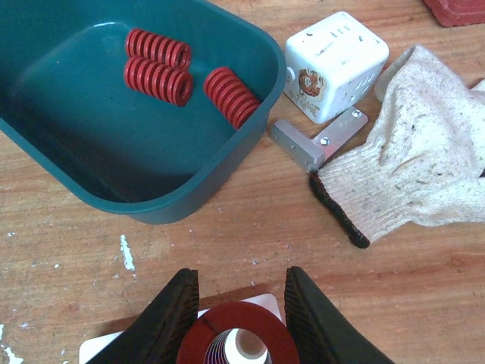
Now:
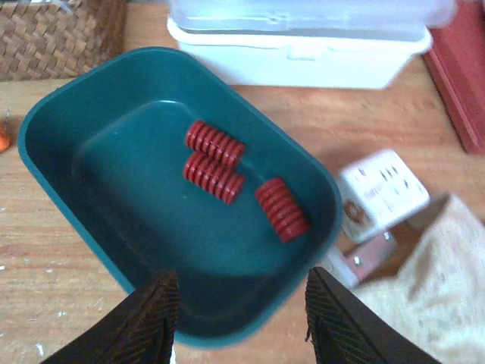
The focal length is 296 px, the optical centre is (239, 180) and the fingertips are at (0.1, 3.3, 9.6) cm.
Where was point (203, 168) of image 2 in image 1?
[142, 70]
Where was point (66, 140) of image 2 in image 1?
[2, 73]
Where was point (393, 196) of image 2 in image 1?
[347, 52]
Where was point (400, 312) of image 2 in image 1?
[373, 177]
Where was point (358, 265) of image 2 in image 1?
[326, 144]
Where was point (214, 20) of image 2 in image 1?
out of view
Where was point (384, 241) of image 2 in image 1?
[353, 118]
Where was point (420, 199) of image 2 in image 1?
[380, 53]
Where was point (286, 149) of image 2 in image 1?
[223, 24]
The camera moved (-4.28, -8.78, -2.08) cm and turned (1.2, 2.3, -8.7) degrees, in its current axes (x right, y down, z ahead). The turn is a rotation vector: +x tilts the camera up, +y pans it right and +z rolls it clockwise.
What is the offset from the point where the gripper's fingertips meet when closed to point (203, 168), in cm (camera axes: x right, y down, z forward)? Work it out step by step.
Same point in image 1: (142, 70)
Lens distortion: small
Without the rotation = (142, 70) rotated by (-1.2, -2.3, 8.7) degrees = (147, 61)
Parallax in y = 61 − 168 = -107 px
Pixels from centre = 61 − 180 = -119 px
Depth = (focal length × move down − pixels from centre × move ahead) ÷ parallax = (296 × (-8.78) − (-119) × (-2.08)) ÷ (-107) = (-2598.88 − 247.52) ÷ (-107) = -2846.4 ÷ (-107) = 26.6 cm
Right of the camera = (x − centre x) × depth ÷ focal length = (203 − 239) × 26.6 ÷ 296 = -3.2 cm
Down from the camera = (y − centre y) × depth ÷ focal length = (168 − 180) × 26.6 ÷ 296 = -1.1 cm
Offset = (right, down, depth) − fingertips = (-3.2, -1.1, 26.6) − (0.1, 3.3, 9.6) = (-3.3, -4.4, 17.0) cm
Is that point where the fingertips would close? no
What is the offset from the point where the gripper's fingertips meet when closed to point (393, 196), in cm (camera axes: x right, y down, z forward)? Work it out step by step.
Same point in image 1: (347, 52)
Lens distortion: small
Without the rotation = (347, 52) rotated by (-1.2, -2.3, 8.7) degrees = (350, 78)
Parallax in y = 78 − 196 = -118 px
Pixels from centre = 78 − 180 = -102 px
Depth = (focal length × move down − pixels from centre × move ahead) ÷ parallax = (296 × (-8.78) − (-102) × (-2.08)) ÷ (-118) = (-2598.88 − 212.16) ÷ (-118) = -2811.04 ÷ (-118) = 23.8 cm
Right of the camera = (x − centre x) × depth ÷ focal length = (393 − 239) × 23.8 ÷ 296 = 12.4 cm
Down from the camera = (y − centre y) × depth ÷ focal length = (196 − 180) × 23.8 ÷ 296 = 1.3 cm
Offset = (right, down, depth) − fingertips = (12.4, 1.3, 23.8) − (0.1, 3.3, 9.6) = (12.3, -2.0, 14.2) cm
Is that point where the fingertips would close? no
